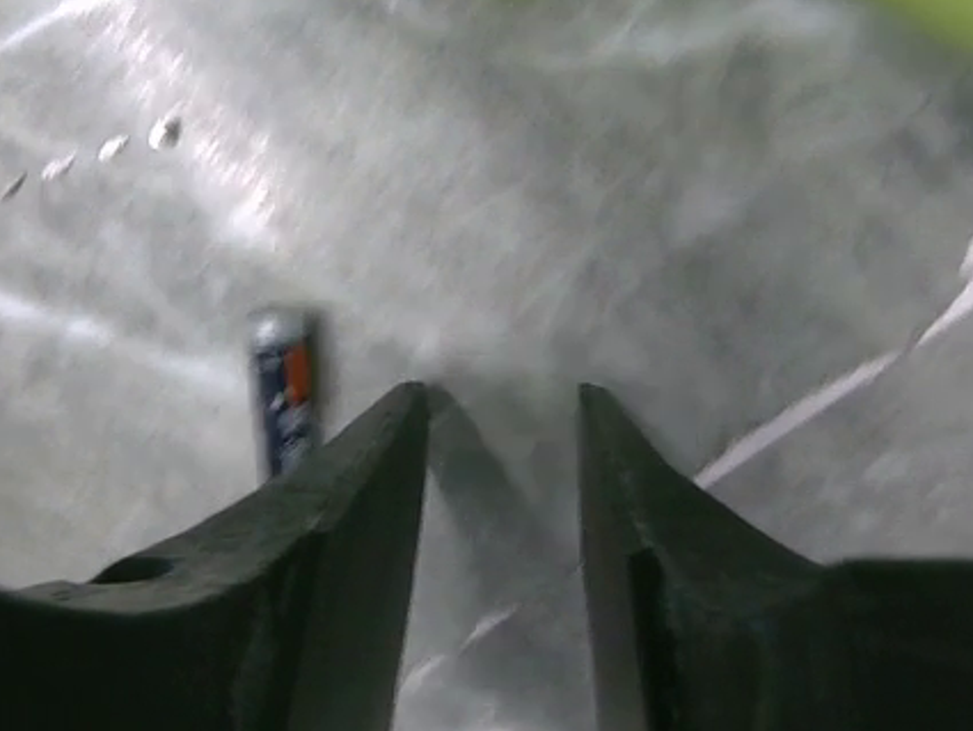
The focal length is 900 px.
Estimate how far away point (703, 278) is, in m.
0.14
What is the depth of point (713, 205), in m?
0.14
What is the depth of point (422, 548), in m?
0.16
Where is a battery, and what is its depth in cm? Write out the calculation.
Pixel: (280, 333)
Endpoints: (253, 393), (315, 390)
Size in pixels = √((315 − 253)² + (393 − 390)²) = 62 px
Physical size ≈ 1.0 cm
Depth = focal length × physical size / size in pixels = 900 × 1.0 / 62 = 14.5 cm
